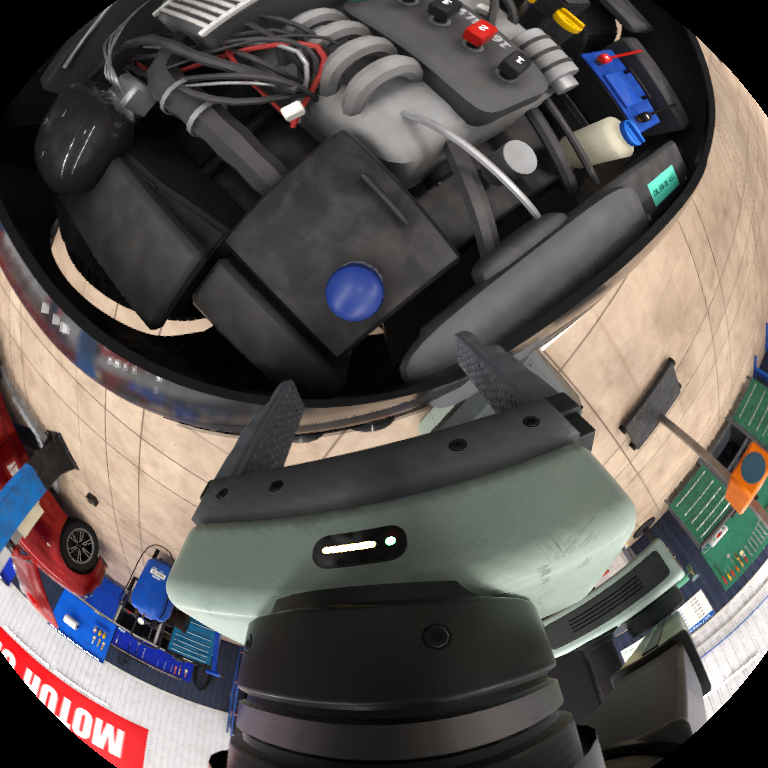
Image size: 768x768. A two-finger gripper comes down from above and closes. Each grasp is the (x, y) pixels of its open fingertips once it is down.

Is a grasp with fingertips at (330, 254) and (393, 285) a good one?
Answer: No

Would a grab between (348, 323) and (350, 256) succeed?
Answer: Yes

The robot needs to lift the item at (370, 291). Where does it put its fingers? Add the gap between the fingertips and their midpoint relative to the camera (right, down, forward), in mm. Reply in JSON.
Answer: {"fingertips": [[323, 277], [386, 304]], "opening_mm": 90, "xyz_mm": [-37, -120, 348]}

